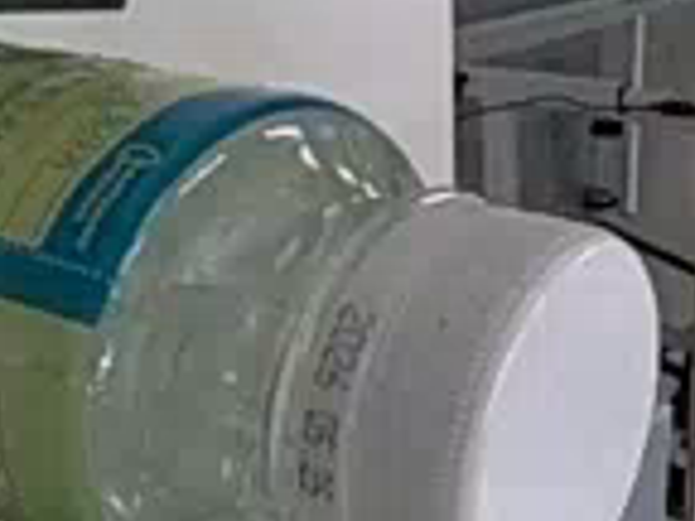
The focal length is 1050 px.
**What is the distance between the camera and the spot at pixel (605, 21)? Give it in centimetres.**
172.9 centimetres

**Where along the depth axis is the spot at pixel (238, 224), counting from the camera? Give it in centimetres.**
11.8 centimetres

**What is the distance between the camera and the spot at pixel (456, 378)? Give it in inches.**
3.9 inches

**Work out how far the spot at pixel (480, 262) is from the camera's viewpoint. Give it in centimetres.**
10.9 centimetres

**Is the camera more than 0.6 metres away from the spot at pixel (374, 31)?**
no

